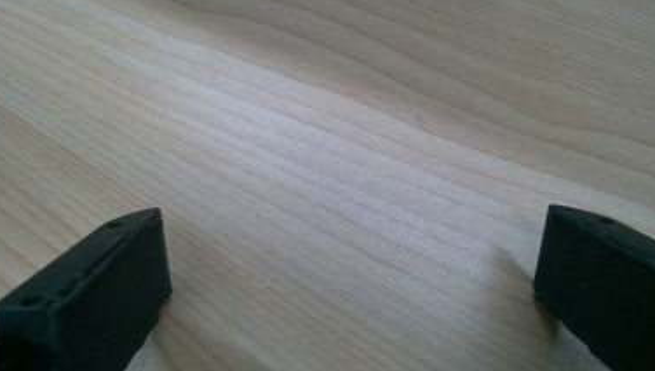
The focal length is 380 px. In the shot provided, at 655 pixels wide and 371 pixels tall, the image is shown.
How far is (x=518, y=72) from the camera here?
0.133m

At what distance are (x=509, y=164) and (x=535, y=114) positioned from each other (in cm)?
2.3

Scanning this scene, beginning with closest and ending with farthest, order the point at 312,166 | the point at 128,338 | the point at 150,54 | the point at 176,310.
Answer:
the point at 128,338, the point at 176,310, the point at 312,166, the point at 150,54

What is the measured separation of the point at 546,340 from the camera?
0.092m

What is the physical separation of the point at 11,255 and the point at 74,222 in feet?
0.056

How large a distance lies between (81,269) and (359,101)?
0.093 metres

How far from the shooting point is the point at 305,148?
0.117 meters

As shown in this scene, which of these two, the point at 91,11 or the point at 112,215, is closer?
the point at 112,215

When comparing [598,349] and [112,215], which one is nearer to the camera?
[598,349]

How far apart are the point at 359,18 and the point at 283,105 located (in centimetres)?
5.0

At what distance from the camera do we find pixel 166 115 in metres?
0.122

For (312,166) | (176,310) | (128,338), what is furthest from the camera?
(312,166)

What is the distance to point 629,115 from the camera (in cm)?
12.5

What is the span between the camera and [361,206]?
10.8 centimetres

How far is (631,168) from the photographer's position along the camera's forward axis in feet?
0.380

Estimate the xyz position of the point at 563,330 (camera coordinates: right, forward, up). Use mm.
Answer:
(58, 93, -36)

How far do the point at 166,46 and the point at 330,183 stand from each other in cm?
8.1

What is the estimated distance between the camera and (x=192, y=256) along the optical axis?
0.100 m

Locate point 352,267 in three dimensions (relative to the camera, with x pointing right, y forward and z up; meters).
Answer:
(0.007, 0.100, -0.022)

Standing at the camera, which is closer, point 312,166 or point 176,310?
point 176,310

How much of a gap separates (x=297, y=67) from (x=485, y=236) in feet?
0.269

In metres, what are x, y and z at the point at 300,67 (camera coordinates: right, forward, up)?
(-0.009, 0.132, 0.041)

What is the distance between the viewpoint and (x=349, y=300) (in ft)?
0.314
